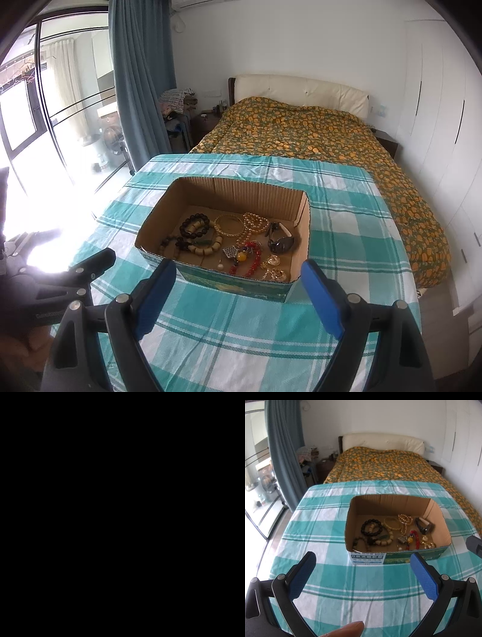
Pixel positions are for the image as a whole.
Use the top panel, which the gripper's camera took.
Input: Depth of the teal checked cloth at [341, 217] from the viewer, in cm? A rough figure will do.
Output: 41
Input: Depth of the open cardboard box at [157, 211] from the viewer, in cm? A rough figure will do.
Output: 36
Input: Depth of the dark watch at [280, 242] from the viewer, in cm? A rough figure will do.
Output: 33
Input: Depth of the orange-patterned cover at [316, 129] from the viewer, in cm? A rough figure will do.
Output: 159
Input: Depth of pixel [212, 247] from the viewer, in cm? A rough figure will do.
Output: 36
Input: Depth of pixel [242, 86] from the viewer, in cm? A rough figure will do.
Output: 183
